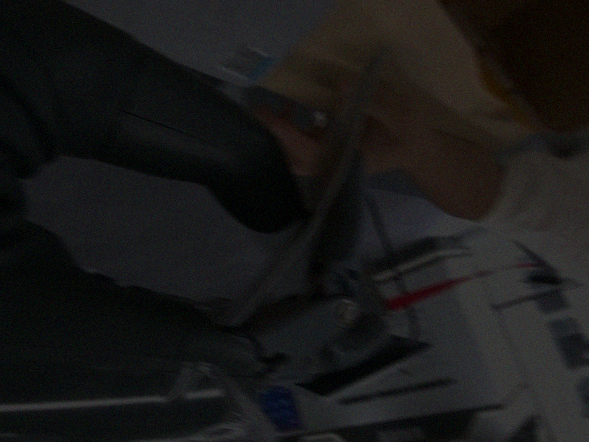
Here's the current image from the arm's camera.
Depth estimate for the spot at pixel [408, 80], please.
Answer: Approx. 32.9 centimetres.
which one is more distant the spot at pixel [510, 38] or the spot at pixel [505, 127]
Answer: The spot at pixel [505, 127].
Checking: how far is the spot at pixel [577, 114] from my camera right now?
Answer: Approx. 16.0 centimetres.
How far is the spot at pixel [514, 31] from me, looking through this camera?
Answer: Approx. 17.8 centimetres.
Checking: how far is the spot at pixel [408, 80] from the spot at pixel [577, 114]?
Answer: Approx. 18.5 centimetres.
